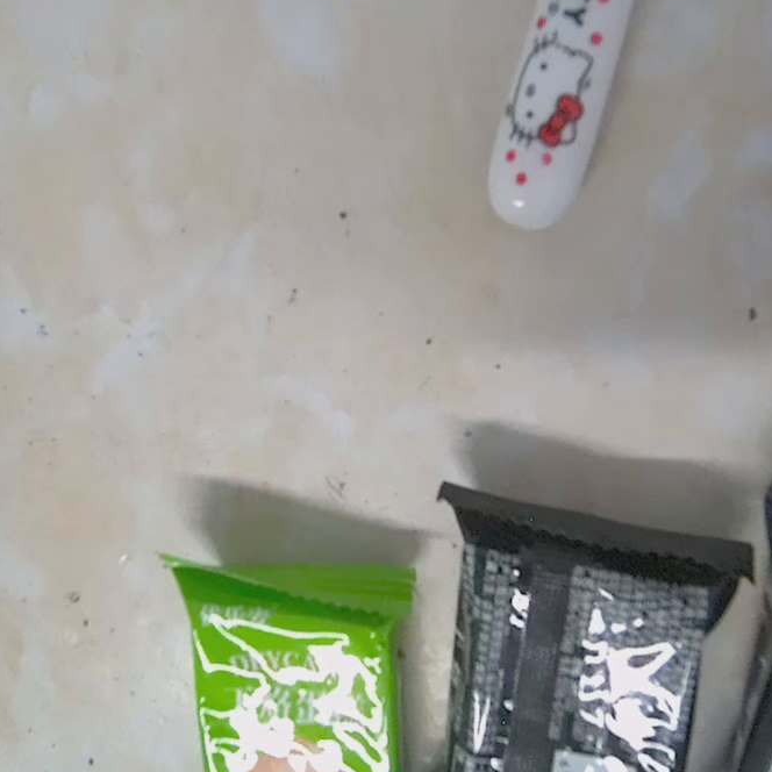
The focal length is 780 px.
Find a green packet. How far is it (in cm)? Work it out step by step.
Position in the image: (299, 623)
Edge pixels: (199, 721), (399, 731)
Size in the image = √((399 − 199)² + (731 − 721)²) = 200 px
True size ≈ 4.2 cm
Distance = focal length × true size ÷ size in the image = 780 × 4.2 ÷ 200 = 16.4 cm
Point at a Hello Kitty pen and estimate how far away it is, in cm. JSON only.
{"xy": [547, 129], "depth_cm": 12.5}
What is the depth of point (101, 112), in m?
0.16
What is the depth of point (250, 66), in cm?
15.0
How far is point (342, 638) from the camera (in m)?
0.15
